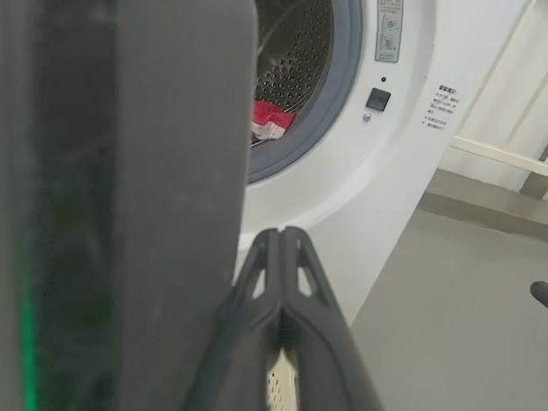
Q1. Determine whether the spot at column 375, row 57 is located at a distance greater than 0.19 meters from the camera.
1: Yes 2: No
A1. 1

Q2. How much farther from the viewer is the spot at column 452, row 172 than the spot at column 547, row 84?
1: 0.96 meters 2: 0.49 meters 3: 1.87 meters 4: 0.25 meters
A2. 4

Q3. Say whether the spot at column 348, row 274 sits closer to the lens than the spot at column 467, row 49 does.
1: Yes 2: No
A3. 2

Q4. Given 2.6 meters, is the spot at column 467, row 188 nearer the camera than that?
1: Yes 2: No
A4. 1

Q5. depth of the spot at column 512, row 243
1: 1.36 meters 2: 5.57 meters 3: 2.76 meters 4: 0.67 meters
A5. 1

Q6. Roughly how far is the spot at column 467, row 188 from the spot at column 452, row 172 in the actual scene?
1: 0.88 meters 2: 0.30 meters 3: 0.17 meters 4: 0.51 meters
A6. 3

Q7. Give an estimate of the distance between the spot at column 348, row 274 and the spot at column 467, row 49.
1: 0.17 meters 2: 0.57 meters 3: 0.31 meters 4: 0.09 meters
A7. 3

